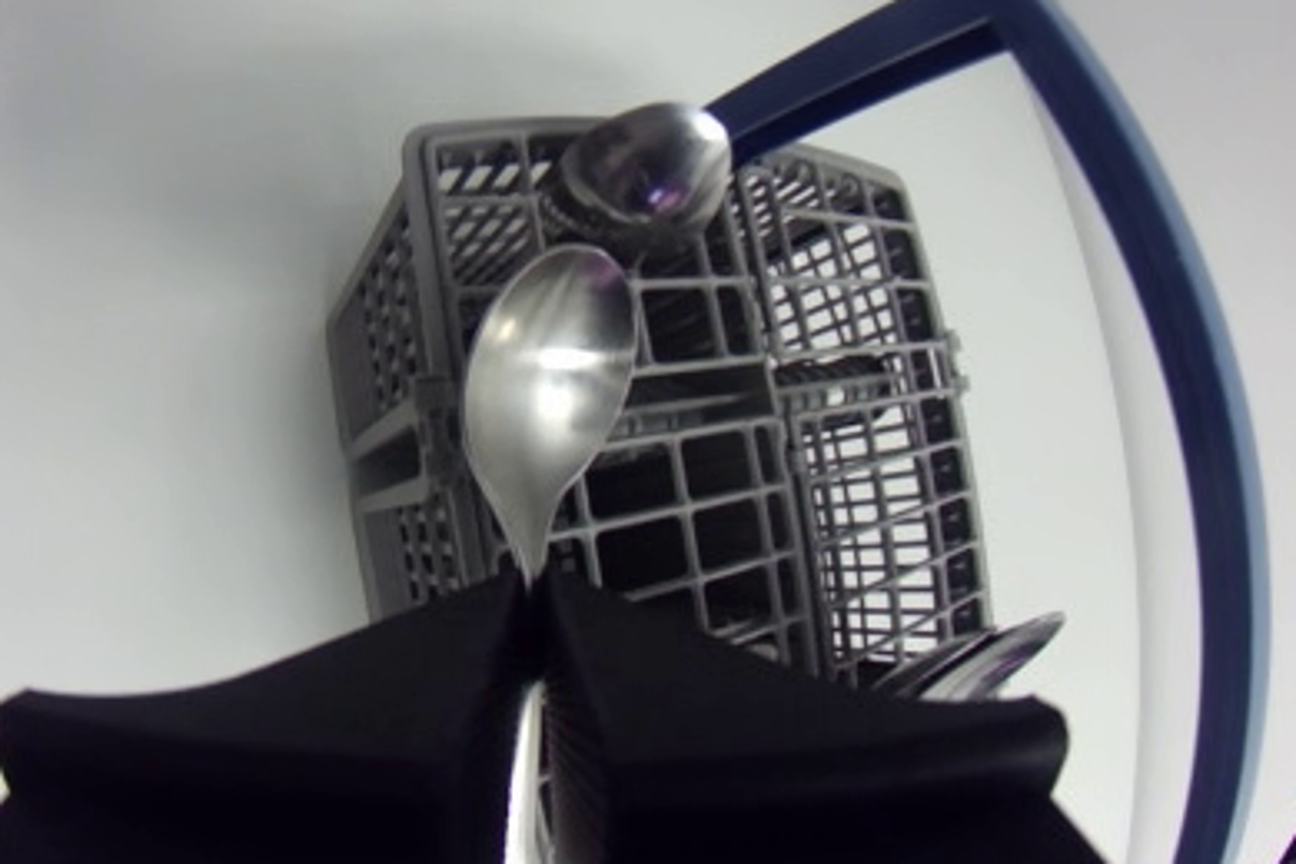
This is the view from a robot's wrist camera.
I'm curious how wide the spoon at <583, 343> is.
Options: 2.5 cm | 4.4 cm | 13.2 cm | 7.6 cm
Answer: 2.5 cm
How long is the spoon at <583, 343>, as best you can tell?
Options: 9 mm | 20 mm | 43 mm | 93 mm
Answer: 43 mm
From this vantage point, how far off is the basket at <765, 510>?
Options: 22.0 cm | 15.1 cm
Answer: 15.1 cm
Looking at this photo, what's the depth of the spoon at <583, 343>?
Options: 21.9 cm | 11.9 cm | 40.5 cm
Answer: 11.9 cm
